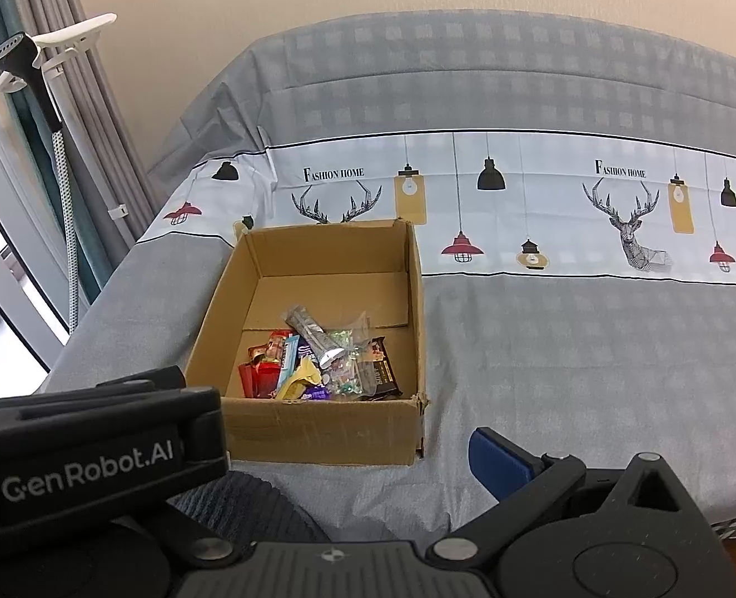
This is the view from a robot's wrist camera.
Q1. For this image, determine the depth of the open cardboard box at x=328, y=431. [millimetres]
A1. 453 millimetres

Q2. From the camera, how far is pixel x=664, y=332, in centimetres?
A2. 58 centimetres

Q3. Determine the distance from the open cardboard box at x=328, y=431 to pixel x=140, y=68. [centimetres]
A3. 111 centimetres

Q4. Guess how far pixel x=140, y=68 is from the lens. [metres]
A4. 0.92 metres

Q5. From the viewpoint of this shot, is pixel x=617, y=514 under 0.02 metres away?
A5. No

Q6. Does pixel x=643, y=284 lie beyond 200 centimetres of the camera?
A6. No

